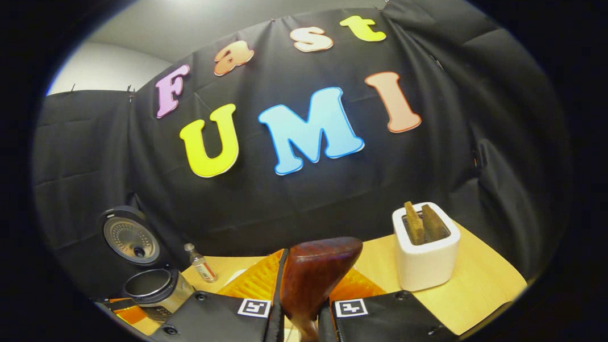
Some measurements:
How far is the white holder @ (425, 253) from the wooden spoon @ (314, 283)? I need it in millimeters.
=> The distance is about 306 millimeters.
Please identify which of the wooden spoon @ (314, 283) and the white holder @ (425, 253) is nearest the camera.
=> The wooden spoon, I think.
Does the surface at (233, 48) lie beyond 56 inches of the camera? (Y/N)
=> N.
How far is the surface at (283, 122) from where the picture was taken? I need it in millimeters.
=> 668 millimeters from the camera.
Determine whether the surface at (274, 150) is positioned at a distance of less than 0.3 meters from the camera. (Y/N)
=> N.
